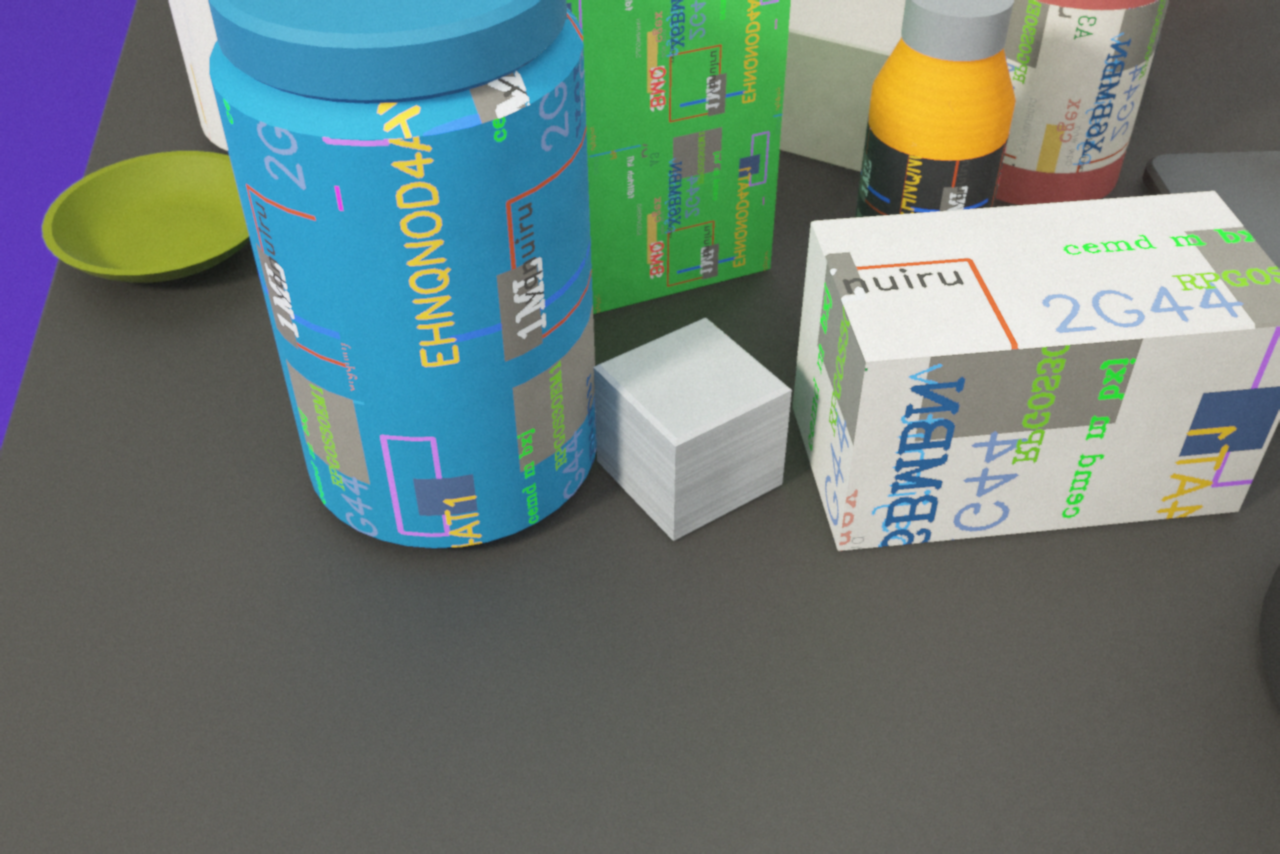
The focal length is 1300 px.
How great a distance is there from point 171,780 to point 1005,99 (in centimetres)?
28.8

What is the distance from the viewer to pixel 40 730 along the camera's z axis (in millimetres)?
308

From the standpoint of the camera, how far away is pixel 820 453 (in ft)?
1.177

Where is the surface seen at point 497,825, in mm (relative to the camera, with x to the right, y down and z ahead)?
(-32, 89, 290)

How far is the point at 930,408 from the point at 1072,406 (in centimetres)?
3.7

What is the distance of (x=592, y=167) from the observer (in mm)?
387

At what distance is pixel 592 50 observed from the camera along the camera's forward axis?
1.189 ft

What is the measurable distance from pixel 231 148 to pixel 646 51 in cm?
13.3

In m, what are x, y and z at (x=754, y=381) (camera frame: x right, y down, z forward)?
(0.030, -0.012, 0.343)

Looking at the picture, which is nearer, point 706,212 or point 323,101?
point 323,101

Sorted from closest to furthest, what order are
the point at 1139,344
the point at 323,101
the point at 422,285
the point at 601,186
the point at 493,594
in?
1. the point at 323,101
2. the point at 422,285
3. the point at 1139,344
4. the point at 493,594
5. the point at 601,186

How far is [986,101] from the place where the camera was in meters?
0.373

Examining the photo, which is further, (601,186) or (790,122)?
(790,122)

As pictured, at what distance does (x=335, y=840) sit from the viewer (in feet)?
0.942

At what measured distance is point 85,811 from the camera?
0.960 feet

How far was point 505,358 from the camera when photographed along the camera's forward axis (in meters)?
0.307

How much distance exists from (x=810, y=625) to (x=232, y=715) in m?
0.144

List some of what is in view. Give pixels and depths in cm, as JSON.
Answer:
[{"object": "bottle", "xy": [939, 112], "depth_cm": 37.3}, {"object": "box", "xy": [1035, 367], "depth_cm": 31.1}]
